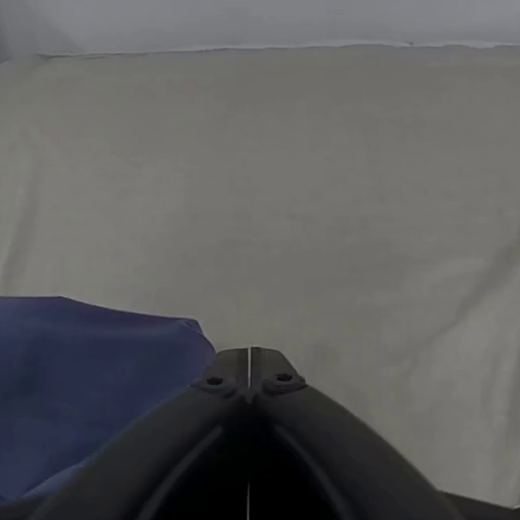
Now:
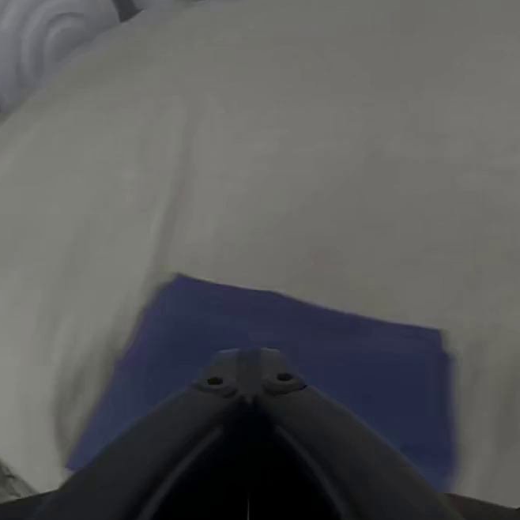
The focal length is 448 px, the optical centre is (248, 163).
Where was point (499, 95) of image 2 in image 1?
[310, 153]
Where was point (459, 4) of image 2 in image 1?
[290, 72]
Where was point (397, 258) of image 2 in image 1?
[206, 289]
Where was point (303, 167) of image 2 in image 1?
[132, 215]
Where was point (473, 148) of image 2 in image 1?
[280, 198]
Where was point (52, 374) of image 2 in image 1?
out of view
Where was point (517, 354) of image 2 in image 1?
[307, 362]
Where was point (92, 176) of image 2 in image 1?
out of view
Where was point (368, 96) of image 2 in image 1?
[194, 154]
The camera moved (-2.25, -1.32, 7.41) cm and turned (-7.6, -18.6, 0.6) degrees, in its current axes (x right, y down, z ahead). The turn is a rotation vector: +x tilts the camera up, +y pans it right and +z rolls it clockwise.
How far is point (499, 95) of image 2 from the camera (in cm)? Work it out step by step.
In image 1: (310, 153)
Lens distortion: too large to triangulate
Depth by eye: about 48.5 cm
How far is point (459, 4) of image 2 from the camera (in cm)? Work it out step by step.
In image 1: (290, 72)
Lens distortion: too large to triangulate
Depth by eye: about 76.0 cm
